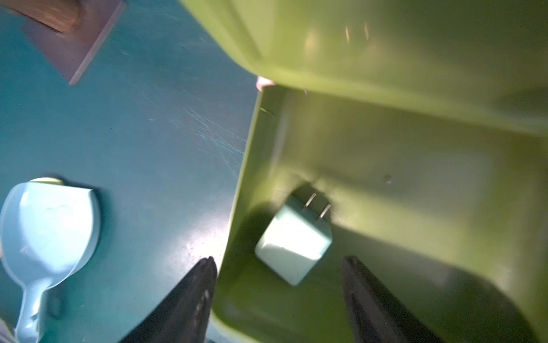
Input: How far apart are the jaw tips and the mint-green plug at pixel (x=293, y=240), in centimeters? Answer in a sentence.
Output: From the end effector fingertips to the mint-green plug at pixel (x=293, y=240) it is 5.2 centimeters.
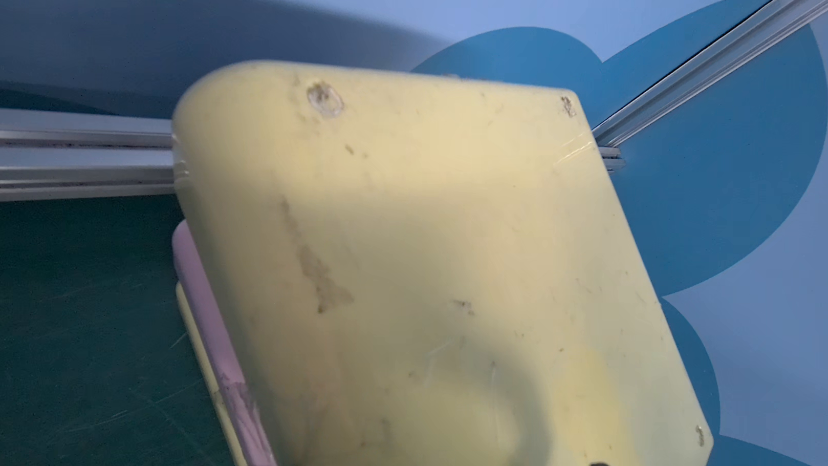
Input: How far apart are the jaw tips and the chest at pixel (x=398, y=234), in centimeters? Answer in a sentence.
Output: From the end effector fingertips to the chest at pixel (x=398, y=234) it is 5.8 centimeters.
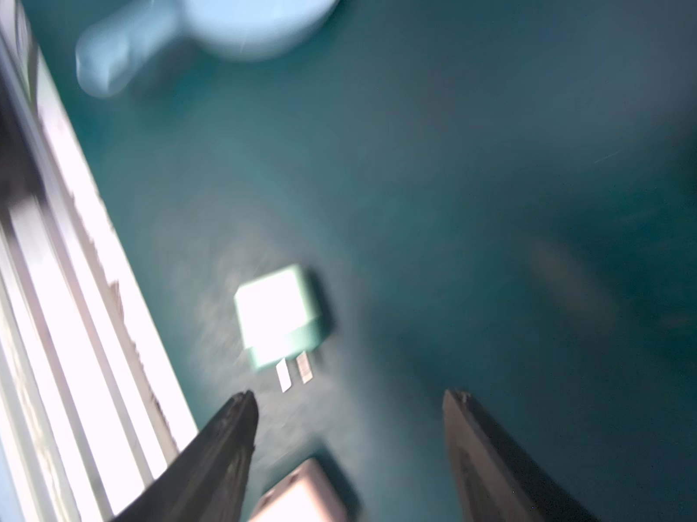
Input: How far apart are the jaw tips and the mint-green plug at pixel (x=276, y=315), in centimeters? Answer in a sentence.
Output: From the end effector fingertips to the mint-green plug at pixel (x=276, y=315) it is 9.3 centimeters.
